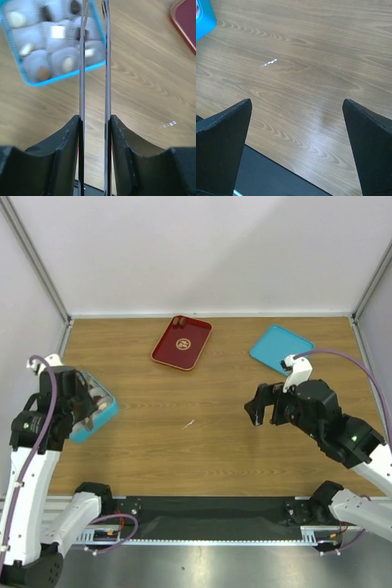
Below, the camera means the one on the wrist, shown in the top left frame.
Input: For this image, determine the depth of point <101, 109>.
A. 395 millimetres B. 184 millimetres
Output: A.
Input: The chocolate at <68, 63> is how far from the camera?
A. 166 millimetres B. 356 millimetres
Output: B.
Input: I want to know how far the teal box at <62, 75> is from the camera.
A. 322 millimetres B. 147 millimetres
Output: A.
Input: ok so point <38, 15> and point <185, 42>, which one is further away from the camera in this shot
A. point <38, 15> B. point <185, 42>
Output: B.
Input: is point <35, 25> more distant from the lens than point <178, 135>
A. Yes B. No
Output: B.
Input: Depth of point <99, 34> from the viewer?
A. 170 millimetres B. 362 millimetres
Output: B.
